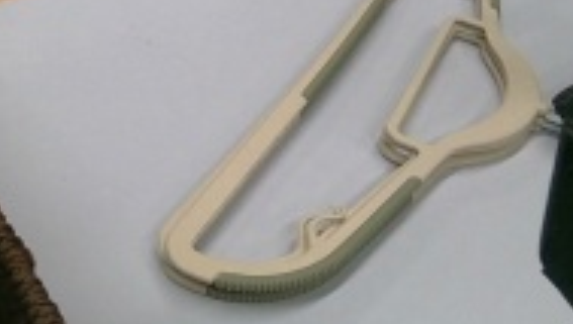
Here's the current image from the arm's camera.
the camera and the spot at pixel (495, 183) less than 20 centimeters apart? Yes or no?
No
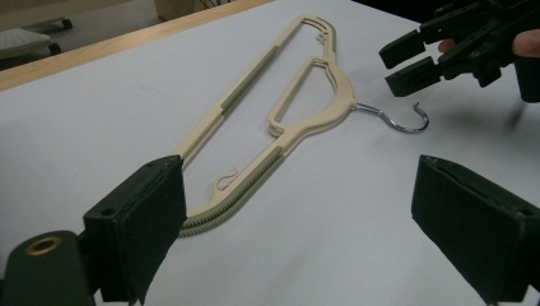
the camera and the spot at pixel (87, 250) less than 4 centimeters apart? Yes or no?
No
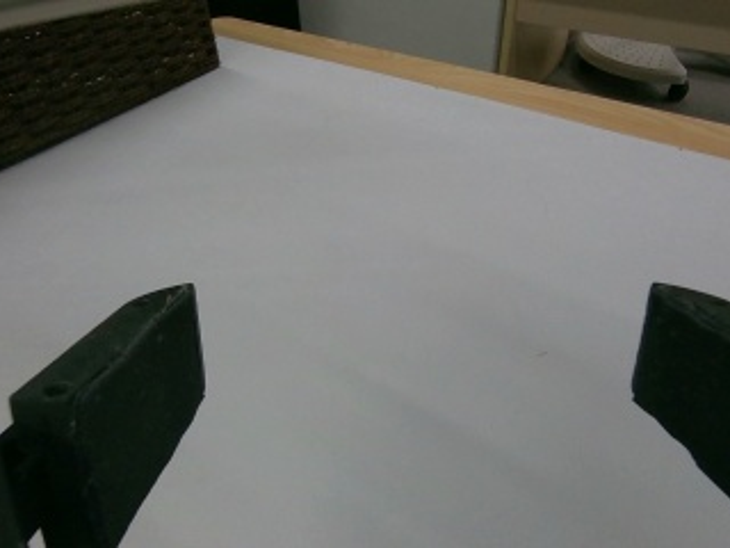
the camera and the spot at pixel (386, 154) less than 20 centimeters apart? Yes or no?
No
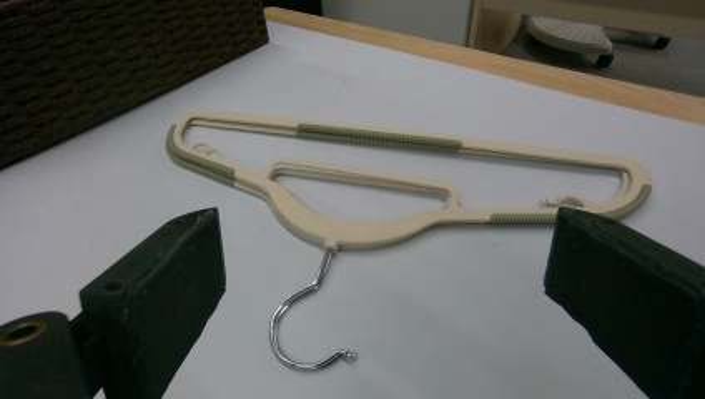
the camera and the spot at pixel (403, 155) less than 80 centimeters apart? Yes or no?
Yes
